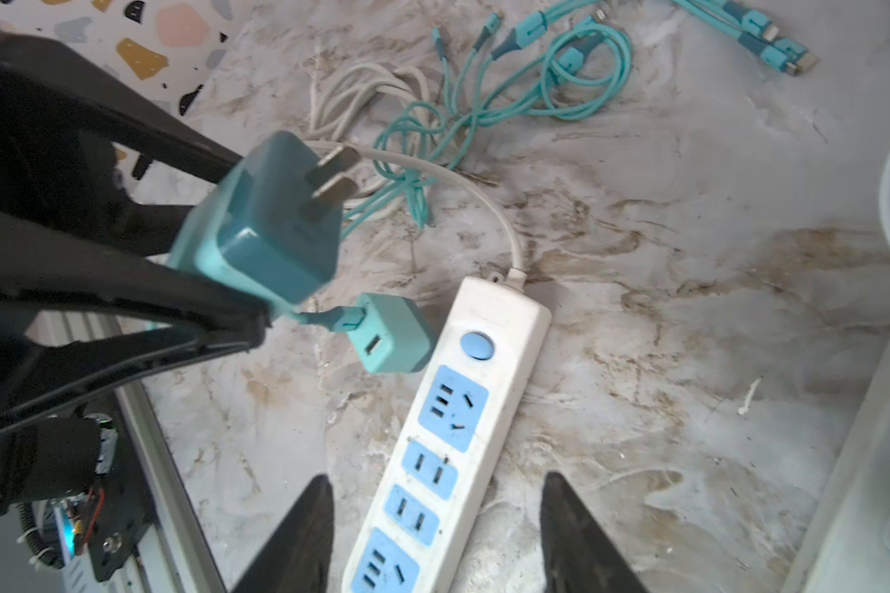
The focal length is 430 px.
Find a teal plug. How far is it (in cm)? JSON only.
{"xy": [392, 341], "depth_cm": 21.8}
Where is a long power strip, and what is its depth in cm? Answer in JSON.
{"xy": [401, 567], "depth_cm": 22.5}
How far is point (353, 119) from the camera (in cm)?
39.1
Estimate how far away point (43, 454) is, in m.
0.354
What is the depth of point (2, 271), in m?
0.080
